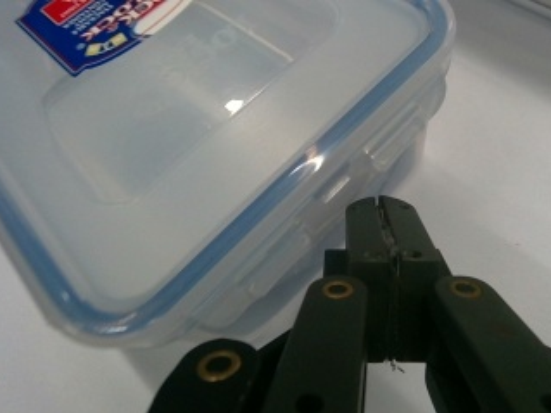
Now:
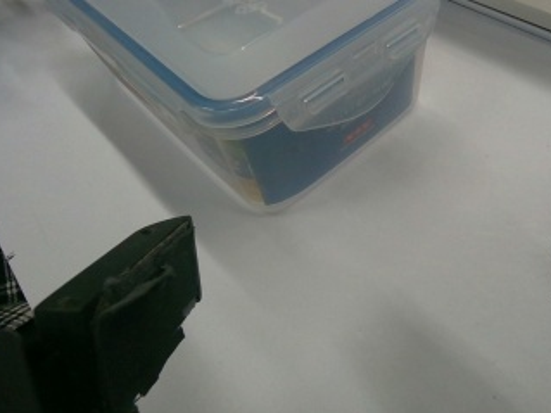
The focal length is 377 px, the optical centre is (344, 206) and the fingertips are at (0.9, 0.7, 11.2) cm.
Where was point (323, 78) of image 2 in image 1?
[273, 240]
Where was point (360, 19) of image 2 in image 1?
[324, 127]
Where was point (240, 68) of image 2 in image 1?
[139, 235]
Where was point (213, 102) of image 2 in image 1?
[95, 315]
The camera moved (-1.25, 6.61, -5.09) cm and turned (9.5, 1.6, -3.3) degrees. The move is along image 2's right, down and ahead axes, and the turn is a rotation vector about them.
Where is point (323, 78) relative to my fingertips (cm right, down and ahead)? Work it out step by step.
Same point in image 1: (273, 240)
Lens distortion: small
With the camera's turn undone = (273, 240) rotated by (-9.5, -1.6, 3.3) degrees = (256, 300)
Disparity in y = 300 - 78 = 222 px
Pixels from centre = 300 - 206 = 94 px
Depth = (focal length * move down - pixels from centre * move ahead) / disparity = (377 * 6.61 - 94 * (-5.09)) / 222 = (2491.97 - (-478.46)) / 222 = 2970.43 / 222 = 13.4 cm
Right of the camera = (x - centre x) * depth / focal length = (323 - 344) * 13.4 / 377 = -0.7 cm
Down from the camera = (y - centre y) * depth / focal length = (78 - 206) * 13.4 / 377 = -4.5 cm
From the fingertips = (right, down, depth) - fingertips = (-0.7, -4.5, 13.4) - (0.9, 0.7, 11.2) = (-1.6, -5.2, 2.2) cm
Between the fingers? no
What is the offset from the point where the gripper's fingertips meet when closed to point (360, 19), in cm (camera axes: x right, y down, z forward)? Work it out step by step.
Same point in image 1: (324, 127)
Lens distortion: small
With the camera's turn undone = (324, 127) rotated by (-9.5, -1.6, 3.3) degrees = (317, 189)
Disparity in y = 189 - 19 = 170 px
Pixels from centre = 189 - 206 = -17 px
Depth = (focal length * move down - pixels from centre * move ahead) / disparity = (377 * 6.61 - (-17) * (-5.09)) / 170 = (2491.97 - 86.53) / 170 = 2405.44 / 170 = 14.1 cm
Right of the camera = (x - centre x) * depth / focal length = (360 - 344) * 14.1 / 377 = 0.6 cm
Down from the camera = (y - centre y) * depth / focal length = (19 - 206) * 14.1 / 377 = -7.0 cm
From the fingertips = (right, down, depth) - fingertips = (0.6, -7.0, 14.1) - (0.9, 0.7, 11.2) = (-0.3, -7.7, 2.9) cm
Between the fingers? no
